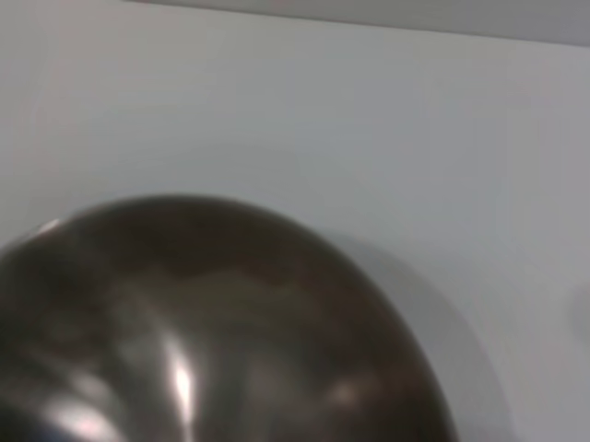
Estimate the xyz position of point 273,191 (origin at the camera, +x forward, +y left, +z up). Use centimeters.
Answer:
(33.2, 1.7, 1.9)

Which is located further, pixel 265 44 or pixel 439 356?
pixel 265 44

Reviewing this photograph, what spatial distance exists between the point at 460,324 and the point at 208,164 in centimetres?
17.4

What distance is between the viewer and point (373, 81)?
372mm

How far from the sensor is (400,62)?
14.95 inches

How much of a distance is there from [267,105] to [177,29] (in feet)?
0.33

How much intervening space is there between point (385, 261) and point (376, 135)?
3.45 inches

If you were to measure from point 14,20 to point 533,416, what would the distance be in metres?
0.43

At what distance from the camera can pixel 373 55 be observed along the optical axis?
38.4 cm

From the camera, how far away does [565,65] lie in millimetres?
368

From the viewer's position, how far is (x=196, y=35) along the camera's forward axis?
402 mm

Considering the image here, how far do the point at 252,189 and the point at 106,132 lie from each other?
107mm

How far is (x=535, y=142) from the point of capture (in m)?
0.34

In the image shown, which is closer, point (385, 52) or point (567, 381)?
point (567, 381)

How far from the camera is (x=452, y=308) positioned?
11.47 inches

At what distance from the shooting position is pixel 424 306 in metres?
0.29

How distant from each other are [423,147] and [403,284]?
93 mm

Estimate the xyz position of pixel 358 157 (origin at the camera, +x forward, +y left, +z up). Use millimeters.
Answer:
(342, -35, 40)

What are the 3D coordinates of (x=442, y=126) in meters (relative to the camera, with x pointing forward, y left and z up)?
(0.350, -0.088, 0.060)

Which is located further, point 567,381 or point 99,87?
point 99,87

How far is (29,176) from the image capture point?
0.35 metres
